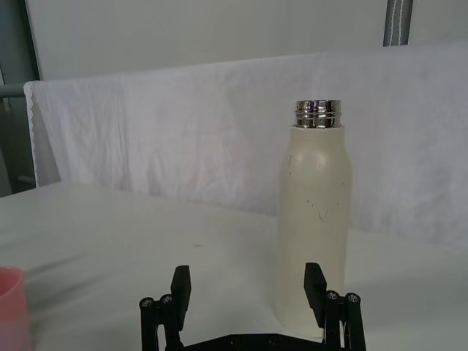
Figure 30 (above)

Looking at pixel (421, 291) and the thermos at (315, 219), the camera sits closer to the thermos at (315, 219).
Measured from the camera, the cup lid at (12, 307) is 0.237 metres away.
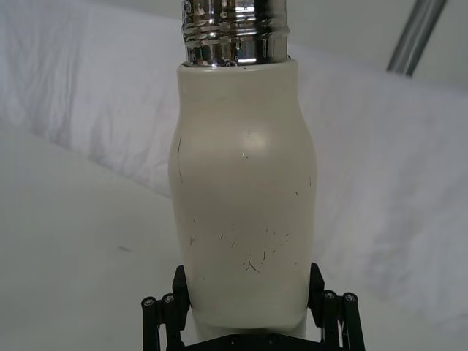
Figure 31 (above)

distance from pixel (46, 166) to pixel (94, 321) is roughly 0.380 metres
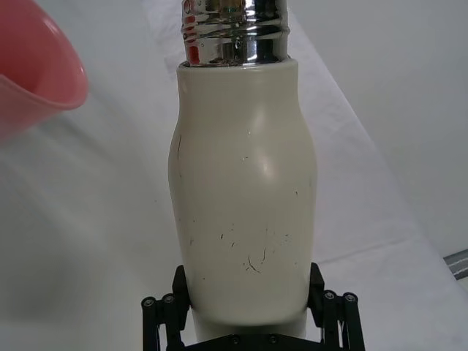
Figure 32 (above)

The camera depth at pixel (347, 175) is 0.542 metres.
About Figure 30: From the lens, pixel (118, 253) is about 0.463 metres away.
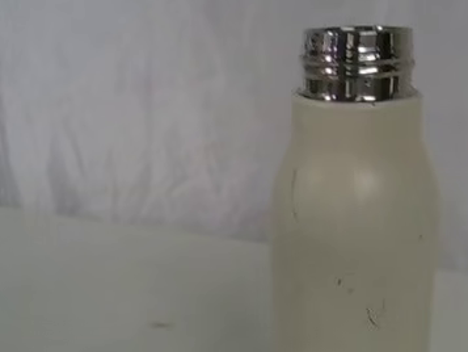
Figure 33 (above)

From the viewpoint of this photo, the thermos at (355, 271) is 0.177 metres away.
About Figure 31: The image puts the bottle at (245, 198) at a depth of 0.115 metres.
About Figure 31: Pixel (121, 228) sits 0.428 metres from the camera.
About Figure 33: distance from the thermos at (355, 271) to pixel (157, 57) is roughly 0.482 metres
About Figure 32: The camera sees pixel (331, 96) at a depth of 0.612 metres.
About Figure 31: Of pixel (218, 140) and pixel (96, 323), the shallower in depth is pixel (218, 140).
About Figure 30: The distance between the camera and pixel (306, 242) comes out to 0.250 metres.
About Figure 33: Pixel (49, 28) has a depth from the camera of 0.664 metres.
